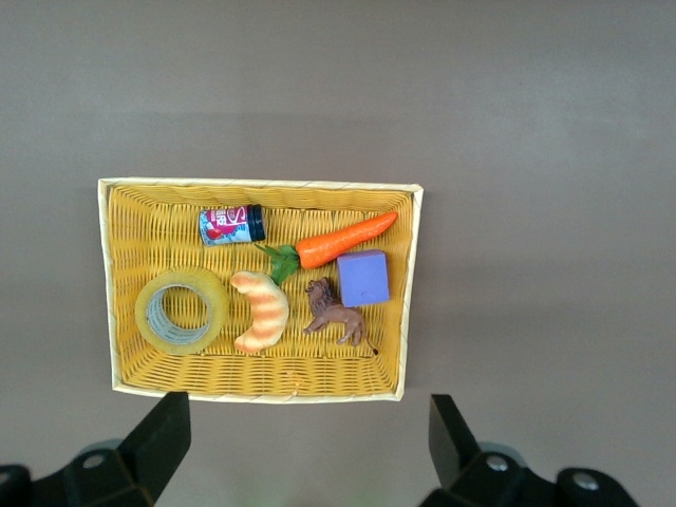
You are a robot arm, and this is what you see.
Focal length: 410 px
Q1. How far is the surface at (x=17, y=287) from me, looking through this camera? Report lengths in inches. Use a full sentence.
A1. The surface at (x=17, y=287) sits 22.0 inches from the camera.

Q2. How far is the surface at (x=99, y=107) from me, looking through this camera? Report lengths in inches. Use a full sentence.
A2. The surface at (x=99, y=107) sits 20.7 inches from the camera.

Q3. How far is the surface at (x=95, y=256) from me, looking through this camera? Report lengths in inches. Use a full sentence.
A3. The surface at (x=95, y=256) sits 22.0 inches from the camera.

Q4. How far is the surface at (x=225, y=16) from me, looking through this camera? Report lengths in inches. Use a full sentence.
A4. The surface at (x=225, y=16) sits 20.2 inches from the camera.

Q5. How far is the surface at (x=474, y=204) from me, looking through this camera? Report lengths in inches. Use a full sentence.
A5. The surface at (x=474, y=204) sits 22.4 inches from the camera.

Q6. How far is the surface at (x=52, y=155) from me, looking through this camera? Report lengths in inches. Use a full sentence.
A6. The surface at (x=52, y=155) sits 21.0 inches from the camera.

